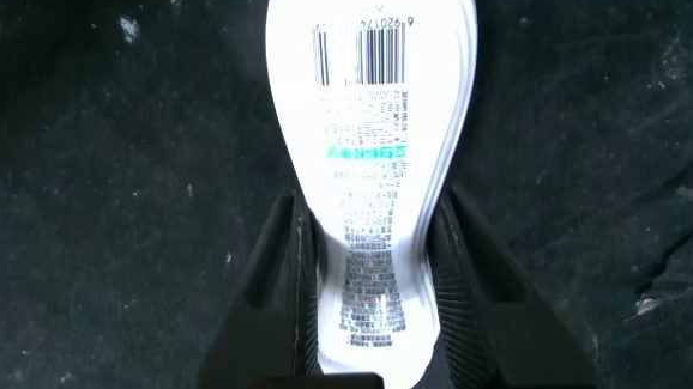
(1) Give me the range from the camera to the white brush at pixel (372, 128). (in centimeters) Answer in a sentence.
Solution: It's 9.0 cm away.
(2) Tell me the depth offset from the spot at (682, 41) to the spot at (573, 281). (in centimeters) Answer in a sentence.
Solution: That's about 3.0 cm.
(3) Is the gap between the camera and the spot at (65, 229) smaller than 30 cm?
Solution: Yes
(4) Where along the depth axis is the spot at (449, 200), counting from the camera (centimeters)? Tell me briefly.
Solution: 10.5 cm, roughly.
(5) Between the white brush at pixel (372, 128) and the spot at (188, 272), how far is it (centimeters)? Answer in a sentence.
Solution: I'd say 8.7 cm.
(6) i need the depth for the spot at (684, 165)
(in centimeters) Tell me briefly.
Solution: 11.9 cm from the camera.
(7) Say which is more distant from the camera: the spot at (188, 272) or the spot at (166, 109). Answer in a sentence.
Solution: I think the spot at (188, 272).
